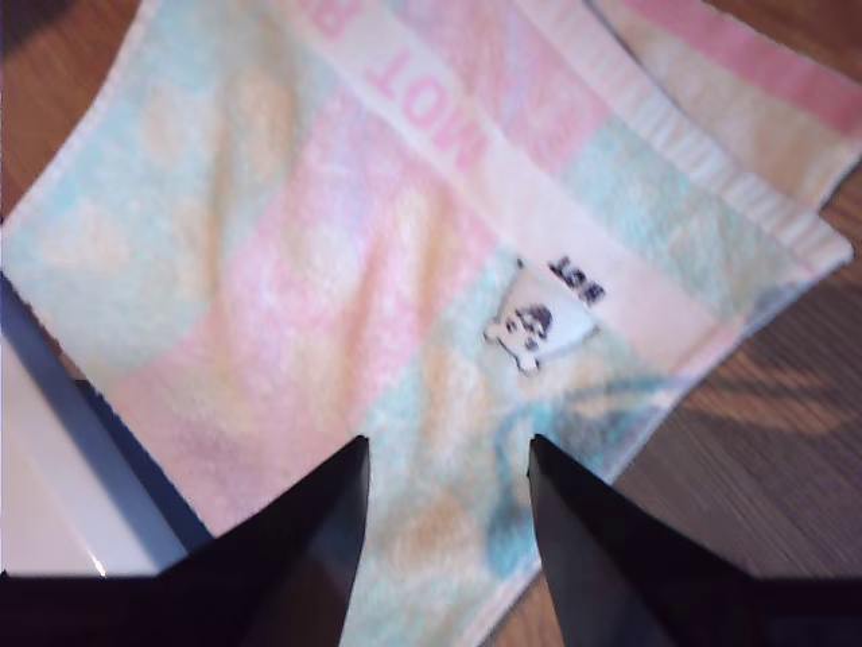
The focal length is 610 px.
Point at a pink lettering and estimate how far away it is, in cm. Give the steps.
Location: (426, 101)
Edge pixels: (407, 116), (442, 87)
Apparent size = √((442 − 407)² + (116 − 87)²) = 45 px
Physical size ≈ 1.6 cm
Depth = focal length × physical size ÷ apparent size = 610 × 1.6 ÷ 45 = 21.7 cm
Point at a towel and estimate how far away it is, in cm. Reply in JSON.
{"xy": [428, 228], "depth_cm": 21.6}
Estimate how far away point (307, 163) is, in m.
0.229
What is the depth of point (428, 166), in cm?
21.7
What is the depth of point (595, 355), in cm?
20.4
